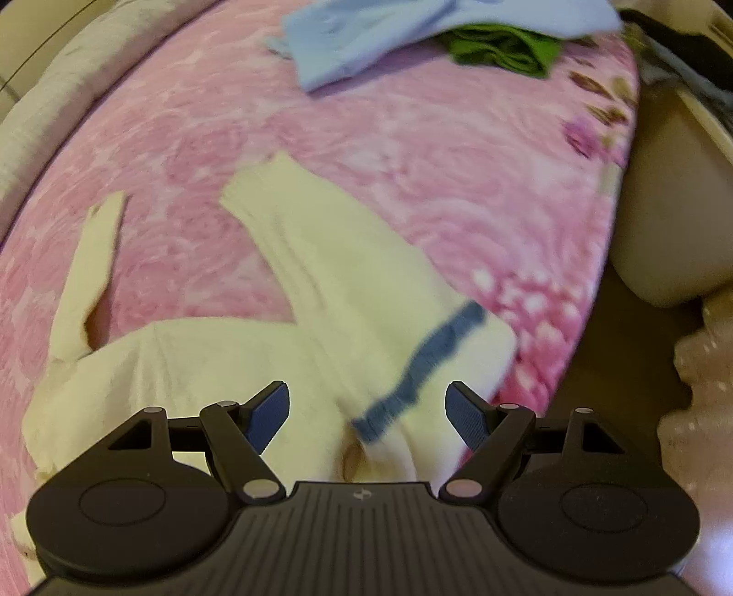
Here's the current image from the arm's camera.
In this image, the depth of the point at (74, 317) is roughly 30 centimeters.
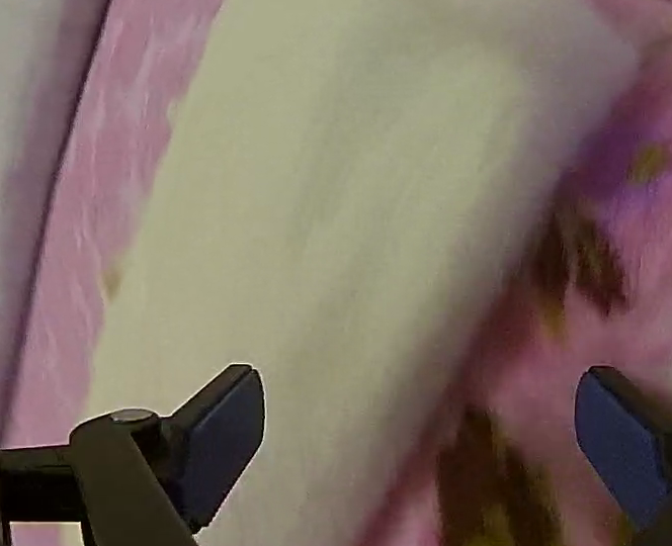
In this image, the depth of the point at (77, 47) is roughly 84 centimeters.
